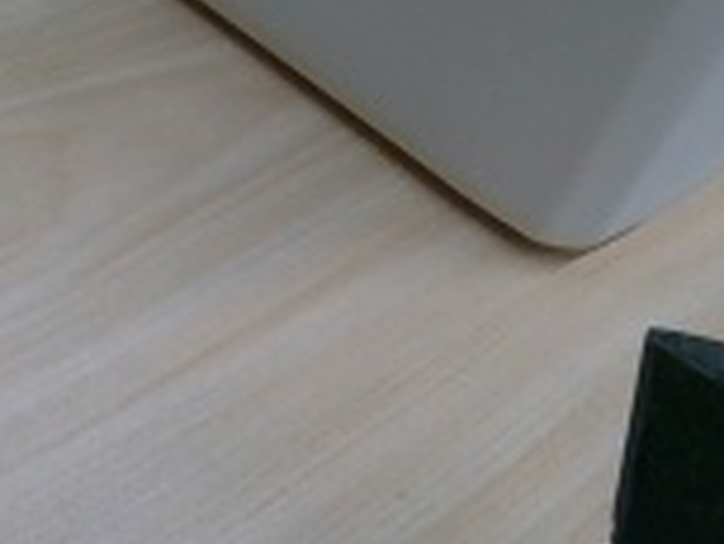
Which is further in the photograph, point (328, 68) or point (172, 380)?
point (328, 68)

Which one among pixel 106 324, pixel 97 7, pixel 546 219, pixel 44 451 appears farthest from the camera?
pixel 97 7

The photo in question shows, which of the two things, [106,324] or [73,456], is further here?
[106,324]

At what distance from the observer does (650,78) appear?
0.20 m

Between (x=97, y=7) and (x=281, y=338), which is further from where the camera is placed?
(x=97, y=7)

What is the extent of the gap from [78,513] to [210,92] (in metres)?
0.12

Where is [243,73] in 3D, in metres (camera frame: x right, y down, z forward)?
(-0.030, -0.049, 0.254)

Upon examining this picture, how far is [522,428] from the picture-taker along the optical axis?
199mm

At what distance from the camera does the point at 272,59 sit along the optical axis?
26.1 cm

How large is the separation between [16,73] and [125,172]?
0.04 meters

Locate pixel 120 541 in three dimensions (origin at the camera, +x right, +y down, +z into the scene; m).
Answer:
(-0.038, 0.043, 0.159)

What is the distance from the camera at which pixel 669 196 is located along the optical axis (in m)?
0.24

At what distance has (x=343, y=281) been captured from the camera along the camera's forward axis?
0.21 m

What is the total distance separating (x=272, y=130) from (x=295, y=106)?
12 mm

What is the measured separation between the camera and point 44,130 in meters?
0.22

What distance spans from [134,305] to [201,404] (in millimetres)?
26

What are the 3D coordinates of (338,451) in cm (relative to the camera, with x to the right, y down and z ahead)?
(-0.5, 3.2, 18.3)

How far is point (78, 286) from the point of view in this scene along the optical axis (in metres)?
0.19

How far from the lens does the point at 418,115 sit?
0.23m

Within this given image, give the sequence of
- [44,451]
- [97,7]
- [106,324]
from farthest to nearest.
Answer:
[97,7], [106,324], [44,451]

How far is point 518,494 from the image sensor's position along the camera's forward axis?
18.7 centimetres

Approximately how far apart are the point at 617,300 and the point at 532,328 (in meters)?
0.02

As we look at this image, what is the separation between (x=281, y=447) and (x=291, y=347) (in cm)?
2.3
